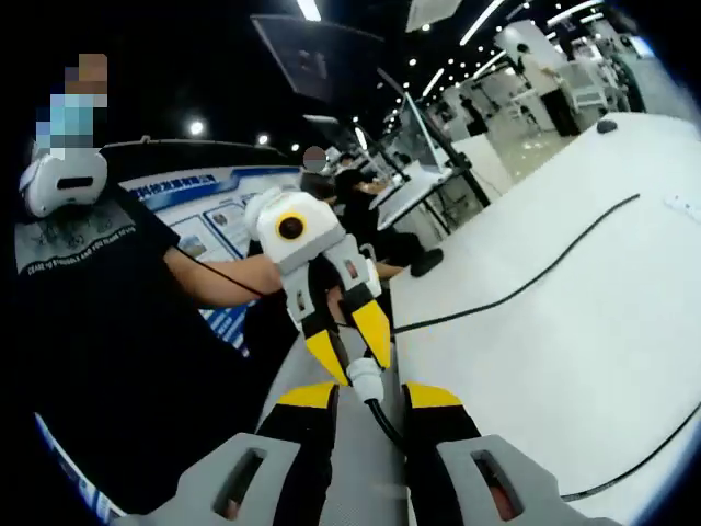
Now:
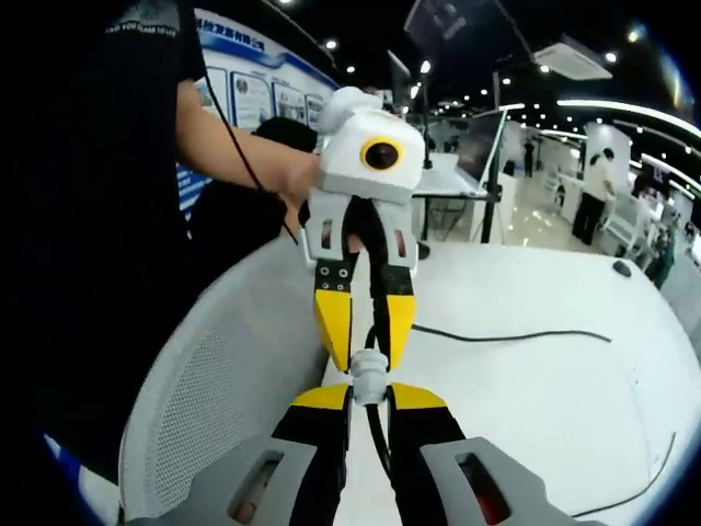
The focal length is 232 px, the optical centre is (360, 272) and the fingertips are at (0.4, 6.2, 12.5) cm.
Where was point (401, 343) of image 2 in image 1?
[380, 341]
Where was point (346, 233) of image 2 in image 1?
[320, 290]
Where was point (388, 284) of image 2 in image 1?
[351, 305]
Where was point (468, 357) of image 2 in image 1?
[512, 315]
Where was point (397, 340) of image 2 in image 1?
[374, 341]
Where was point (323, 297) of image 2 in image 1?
[311, 343]
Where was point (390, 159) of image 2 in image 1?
[298, 225]
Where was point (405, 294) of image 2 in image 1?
[365, 303]
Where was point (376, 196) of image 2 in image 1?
[320, 250]
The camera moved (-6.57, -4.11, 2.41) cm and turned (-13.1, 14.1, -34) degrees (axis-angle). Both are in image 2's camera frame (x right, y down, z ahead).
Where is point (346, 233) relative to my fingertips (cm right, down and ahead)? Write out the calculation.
Match in image 1: (320, 290)
Lens distortion: small
Corrected for the turn = (320, 290) rotated by (13.1, -14.1, 34) degrees = (272, 193)
Parallax in x = 272 - 346 = -74 px
Pixels from centre = 272 - 360 = -88 px
Depth = (focal length * move right - pixels from centre * move ahead) / parallax = (232 * (-6.57) - (-88) * 2.41) / (-74) = (-1524.24 - (-212.08)) / (-74) = -1312.16 / (-74) = 17.7 cm
Right of the camera = (x - centre x) * depth / focal length = (346 - 360) * 17.7 / 232 = -1.1 cm
Down from the camera = (y - centre y) * depth / focal length = (233 - 272) * 17.7 / 232 = -3.0 cm
From the fingertips = (right, down, depth) - fingertips = (-1.1, -3.0, 17.7) - (0.4, 6.2, 12.5) = (-1.5, -9.2, 5.2) cm
Between the fingers? no
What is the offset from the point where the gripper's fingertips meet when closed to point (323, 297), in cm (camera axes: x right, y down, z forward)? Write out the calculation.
Match in image 1: (311, 343)
Lens distortion: small
Corrected for the turn = (311, 343) rotated by (13.1, -14.1, 34) degrees = (233, 236)
Parallax in x = 233 - 323 = -90 px
Pixels from centre = 233 - 360 = -127 px
Depth = (focal length * move right - pixels from centre * move ahead) / parallax = (232 * (-6.57) - (-127) * 2.41) / (-90) = (-1524.24 - (-306.07)) / (-90) = -1218.17 / (-90) = 13.5 cm
Right of the camera = (x - centre x) * depth / focal length = (323 - 360) * 13.5 / 232 = -2.2 cm
Down from the camera = (y - centre y) * depth / focal length = (297 - 272) * 13.5 / 232 = 1.5 cm
From the fingertips = (right, down, depth) - fingertips = (-2.2, 1.5, 13.5) - (0.4, 6.2, 12.5) = (-2.6, -4.7, 1.0) cm
Between the fingers? no
